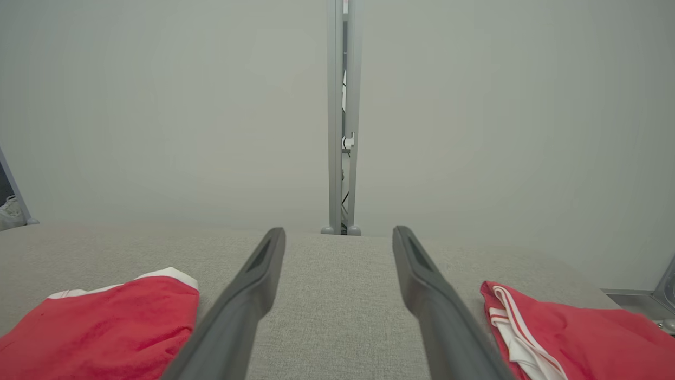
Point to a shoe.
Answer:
(5,212)

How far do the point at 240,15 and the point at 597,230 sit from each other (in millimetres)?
1027

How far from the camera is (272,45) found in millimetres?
614

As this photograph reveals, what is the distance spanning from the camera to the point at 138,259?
1.196ft

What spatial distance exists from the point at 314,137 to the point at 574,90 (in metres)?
0.601

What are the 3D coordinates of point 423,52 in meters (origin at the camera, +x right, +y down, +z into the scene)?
(0.195, -0.311, 0.601)

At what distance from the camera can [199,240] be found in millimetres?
428

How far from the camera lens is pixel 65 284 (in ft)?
1.011

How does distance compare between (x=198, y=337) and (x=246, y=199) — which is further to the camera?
(x=246, y=199)

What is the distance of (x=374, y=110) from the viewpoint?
661 mm

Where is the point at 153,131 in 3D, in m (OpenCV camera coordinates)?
(-0.486, -0.155, 0.694)

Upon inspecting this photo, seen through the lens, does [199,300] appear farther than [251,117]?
No

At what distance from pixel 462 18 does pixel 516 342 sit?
615 mm

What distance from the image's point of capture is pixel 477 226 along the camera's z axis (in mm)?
722

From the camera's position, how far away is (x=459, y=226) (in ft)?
2.395

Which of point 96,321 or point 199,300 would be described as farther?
point 199,300

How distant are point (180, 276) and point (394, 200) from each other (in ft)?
1.851

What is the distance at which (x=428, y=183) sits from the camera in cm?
70.2
